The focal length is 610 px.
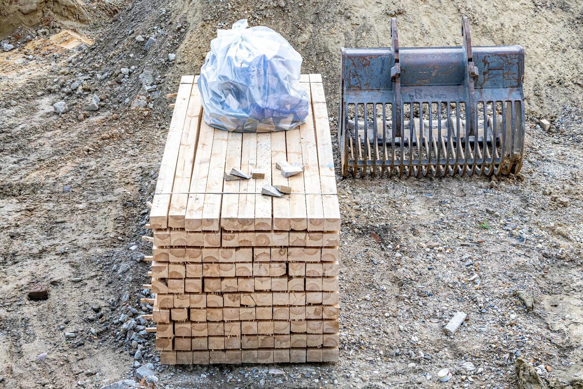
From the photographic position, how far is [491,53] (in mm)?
7352

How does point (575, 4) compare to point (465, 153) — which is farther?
point (575, 4)

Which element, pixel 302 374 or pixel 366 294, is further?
pixel 366 294

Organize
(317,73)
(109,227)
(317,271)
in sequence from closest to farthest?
(317,271)
(109,227)
(317,73)

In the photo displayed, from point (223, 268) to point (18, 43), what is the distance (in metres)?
9.55

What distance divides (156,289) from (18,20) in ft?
31.9

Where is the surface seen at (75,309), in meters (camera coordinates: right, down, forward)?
(-2.01, 1.07, 5.66)

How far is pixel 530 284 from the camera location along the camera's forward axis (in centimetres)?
586

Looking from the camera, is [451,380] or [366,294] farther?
[366,294]

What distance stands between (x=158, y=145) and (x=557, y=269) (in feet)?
17.8

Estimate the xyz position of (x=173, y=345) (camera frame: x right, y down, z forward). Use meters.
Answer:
(-0.92, 1.18, 4.73)

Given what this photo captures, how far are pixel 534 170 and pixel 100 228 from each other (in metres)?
5.49

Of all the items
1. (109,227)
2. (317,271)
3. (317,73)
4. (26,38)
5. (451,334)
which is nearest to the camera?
(317,271)

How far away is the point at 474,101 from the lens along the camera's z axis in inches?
283

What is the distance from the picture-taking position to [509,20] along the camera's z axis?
404 inches

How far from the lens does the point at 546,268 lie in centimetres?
611

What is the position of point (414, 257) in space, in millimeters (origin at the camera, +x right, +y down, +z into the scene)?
(1279, 659, 6336)

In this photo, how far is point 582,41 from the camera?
10312 mm

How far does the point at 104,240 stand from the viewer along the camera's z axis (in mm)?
6742

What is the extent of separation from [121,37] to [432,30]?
5616 mm

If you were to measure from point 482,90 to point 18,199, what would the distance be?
589 cm

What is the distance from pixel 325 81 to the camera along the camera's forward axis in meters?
9.49

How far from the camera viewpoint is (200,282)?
446cm
